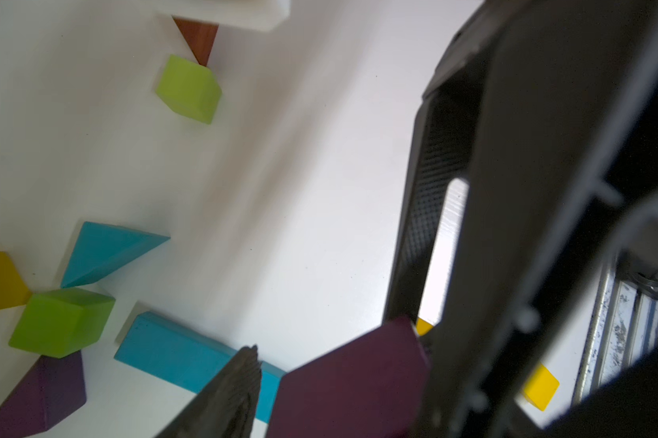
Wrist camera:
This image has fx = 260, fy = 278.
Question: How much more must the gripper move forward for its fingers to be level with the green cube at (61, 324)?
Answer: roughly 0.053 m

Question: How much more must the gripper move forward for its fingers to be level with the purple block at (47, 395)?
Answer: roughly 0.033 m

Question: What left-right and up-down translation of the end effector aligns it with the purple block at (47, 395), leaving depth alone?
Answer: left by 0.185 m, then down by 0.077 m

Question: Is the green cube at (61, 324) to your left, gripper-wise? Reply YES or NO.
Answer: YES

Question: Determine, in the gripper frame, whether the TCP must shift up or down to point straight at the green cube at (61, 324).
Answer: down

